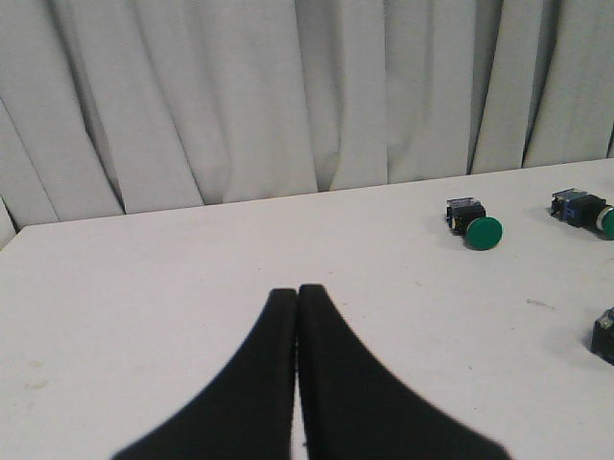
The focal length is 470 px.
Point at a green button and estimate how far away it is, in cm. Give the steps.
Pixel: (484, 230)
Edge pixels: (484, 218), (484, 249)
Size in pixels = 249 - 218 = 31 px
Physical size ≈ 3.5 cm
Distance = focal length * physical size / size in pixels = 470 * 3.5 / 31 = 53.1 cm
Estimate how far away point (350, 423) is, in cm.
6.5
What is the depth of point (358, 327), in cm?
41.9
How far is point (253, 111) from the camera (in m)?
0.612
